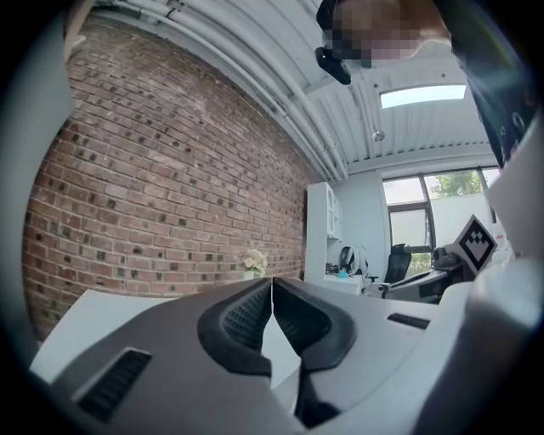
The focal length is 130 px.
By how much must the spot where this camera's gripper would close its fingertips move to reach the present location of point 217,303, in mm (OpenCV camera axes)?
(-38, -5, -51)

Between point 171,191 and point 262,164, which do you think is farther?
point 262,164

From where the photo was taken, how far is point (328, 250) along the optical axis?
6.672ft

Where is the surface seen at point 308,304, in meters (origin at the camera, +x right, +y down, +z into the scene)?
(0.020, 0.048, 0.060)

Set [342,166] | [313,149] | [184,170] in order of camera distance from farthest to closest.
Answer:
[342,166]
[313,149]
[184,170]

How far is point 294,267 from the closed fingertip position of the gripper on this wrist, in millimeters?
1465

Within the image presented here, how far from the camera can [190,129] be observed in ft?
2.170

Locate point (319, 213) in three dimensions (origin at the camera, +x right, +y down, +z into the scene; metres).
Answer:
(0.593, -0.027, 1.547)

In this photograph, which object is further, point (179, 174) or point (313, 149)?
point (313, 149)

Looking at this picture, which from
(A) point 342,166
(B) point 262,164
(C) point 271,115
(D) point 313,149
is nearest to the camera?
(B) point 262,164

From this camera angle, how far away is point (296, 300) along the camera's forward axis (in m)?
0.070

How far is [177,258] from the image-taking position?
580 millimetres

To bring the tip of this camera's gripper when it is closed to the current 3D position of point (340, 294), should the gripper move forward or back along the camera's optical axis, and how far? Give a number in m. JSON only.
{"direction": "back", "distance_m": 0.046}

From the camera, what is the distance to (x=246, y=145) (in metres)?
1.026

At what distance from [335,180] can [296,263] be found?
7.078 feet

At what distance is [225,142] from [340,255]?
7.095ft

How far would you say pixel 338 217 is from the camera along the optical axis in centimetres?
203.7

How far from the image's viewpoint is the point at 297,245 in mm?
1515

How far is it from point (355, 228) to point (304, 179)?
1.464 metres

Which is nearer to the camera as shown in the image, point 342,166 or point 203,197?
point 203,197

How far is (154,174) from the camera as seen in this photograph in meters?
0.516

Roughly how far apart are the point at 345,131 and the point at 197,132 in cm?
229.2

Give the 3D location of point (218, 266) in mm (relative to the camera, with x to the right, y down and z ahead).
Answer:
(-340, 323, 757)

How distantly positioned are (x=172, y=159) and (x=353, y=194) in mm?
2974

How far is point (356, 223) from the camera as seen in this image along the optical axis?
229.1cm

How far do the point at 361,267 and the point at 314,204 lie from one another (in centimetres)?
111.5

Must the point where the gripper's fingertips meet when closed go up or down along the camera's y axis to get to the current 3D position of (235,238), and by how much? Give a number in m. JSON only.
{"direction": "down", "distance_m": 0.106}
